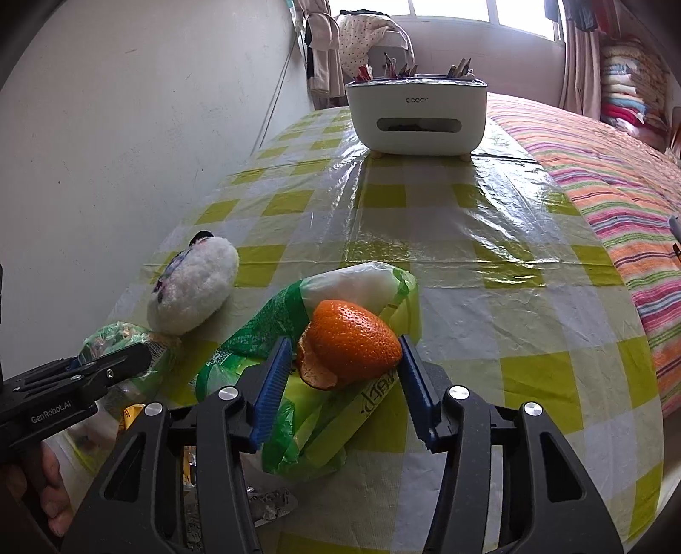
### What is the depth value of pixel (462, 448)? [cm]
The camera is 5.2 cm from pixel (462, 448).

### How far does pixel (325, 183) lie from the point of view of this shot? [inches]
It's roughly 12.8 in from the lens.

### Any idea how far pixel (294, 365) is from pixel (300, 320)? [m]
Best guess: 0.034 m.

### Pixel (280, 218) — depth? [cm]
Maybe 28.4 cm.

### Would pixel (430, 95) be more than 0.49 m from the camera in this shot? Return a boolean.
False

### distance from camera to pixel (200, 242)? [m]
It's about 0.187 m away.

